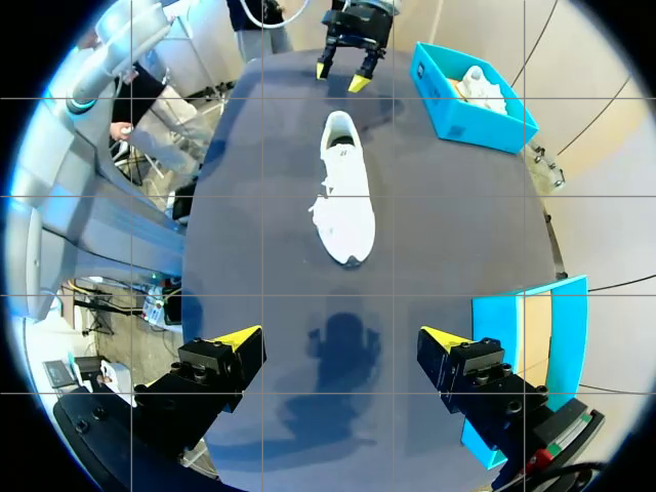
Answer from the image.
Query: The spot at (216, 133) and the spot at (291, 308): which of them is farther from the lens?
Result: the spot at (216, 133)
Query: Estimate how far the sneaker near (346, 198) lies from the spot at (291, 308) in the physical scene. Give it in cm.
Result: 22.4 cm
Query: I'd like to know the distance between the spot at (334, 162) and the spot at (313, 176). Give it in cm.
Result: 10.7 cm
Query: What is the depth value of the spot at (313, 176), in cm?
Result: 45.0 cm
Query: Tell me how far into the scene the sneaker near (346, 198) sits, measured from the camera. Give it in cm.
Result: 34.7 cm
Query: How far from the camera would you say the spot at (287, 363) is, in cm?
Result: 36.6 cm
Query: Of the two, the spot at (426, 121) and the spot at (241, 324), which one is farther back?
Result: the spot at (426, 121)
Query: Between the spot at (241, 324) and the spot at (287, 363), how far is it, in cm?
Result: 12.0 cm
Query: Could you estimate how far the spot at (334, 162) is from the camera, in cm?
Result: 35.6 cm
